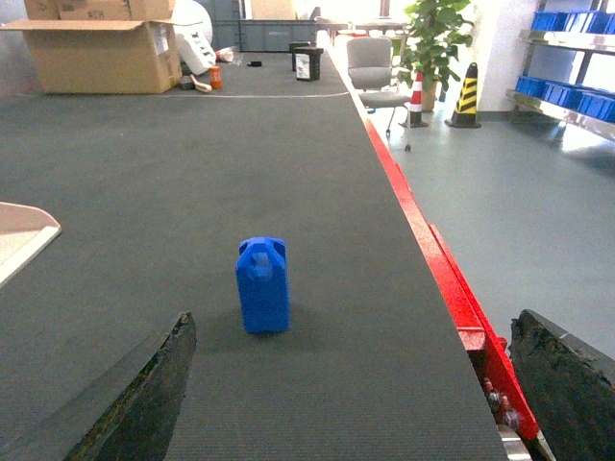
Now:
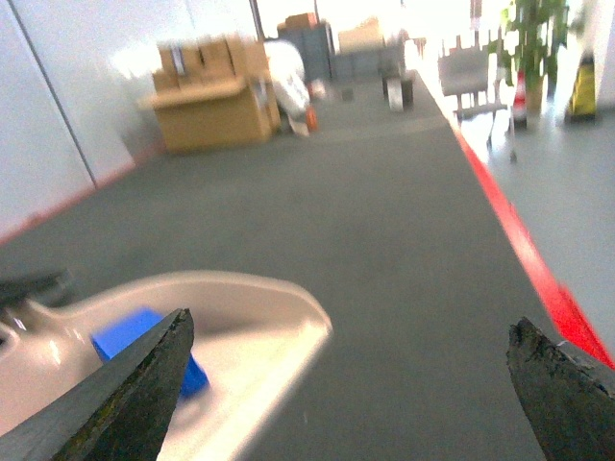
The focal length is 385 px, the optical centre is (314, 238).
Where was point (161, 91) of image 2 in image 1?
[35, 18]
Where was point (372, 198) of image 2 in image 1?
[271, 149]
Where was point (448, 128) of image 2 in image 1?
[350, 99]
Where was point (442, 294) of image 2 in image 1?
[328, 228]
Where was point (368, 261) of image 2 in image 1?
[261, 201]
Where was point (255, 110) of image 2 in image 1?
[152, 56]
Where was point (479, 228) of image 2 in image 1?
[367, 179]
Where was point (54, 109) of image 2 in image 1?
out of view
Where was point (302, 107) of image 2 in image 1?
[206, 64]
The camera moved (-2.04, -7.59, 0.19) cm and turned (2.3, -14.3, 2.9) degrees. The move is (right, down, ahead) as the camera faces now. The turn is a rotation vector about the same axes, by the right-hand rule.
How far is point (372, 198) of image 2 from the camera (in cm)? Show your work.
Same point in image 1: (271, 149)
Lens distortion: small
Without the rotation = (271, 149) rotated by (-2.3, 14.3, -2.9) degrees = (363, 165)
Shift in y = 165 - 198 = -33 px
Pixels from centre = 165 - 238 = -73 px
Depth = (focal length * move down - pixels from centre * move ahead) / shift = (385 * (-7.59) - (-73) * 0.19) / (-33) = (-2922.15 - (-13.87)) / (-33) = -2908.28 / (-33) = 88.1 cm
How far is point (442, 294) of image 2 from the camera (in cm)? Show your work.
Same point in image 1: (328, 228)
Lens distortion: small
Without the rotation = (328, 228) rotated by (-2.3, 14.3, -2.9) degrees = (427, 240)
Shift in y = 240 - 294 = -54 px
Pixels from centre = 240 - 238 = 2 px
Depth = (focal length * move down - pixels from centre * move ahead) / shift = (385 * (-7.59) - 2 * 0.19) / (-54) = (-2922.15 - 0.38) / (-54) = -2922.53 / (-54) = 54.1 cm
